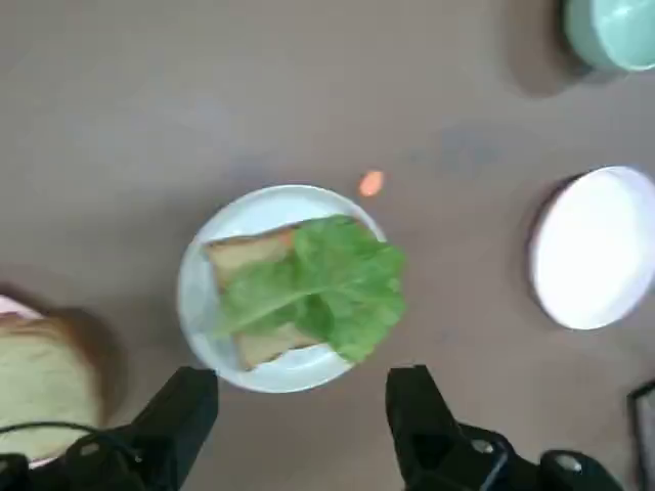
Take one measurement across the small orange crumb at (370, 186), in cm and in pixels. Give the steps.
Physical size ~ 2.3 cm
Edge pixels: (370, 171), (370, 196)
Size in pixels = 196 - 171 = 25 px
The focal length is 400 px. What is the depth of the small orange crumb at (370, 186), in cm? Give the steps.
Depth = focal length * physical size / size in pixels = 400 * 2.3 / 25 = 36.8 cm
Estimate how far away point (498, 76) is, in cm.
37.9
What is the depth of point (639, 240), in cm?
46.4
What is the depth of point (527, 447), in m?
0.487
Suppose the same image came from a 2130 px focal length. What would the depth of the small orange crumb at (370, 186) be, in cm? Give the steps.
Depth = focal length * physical size / size in pixels = 2130 * 2.3 / 25 = 196.0 cm
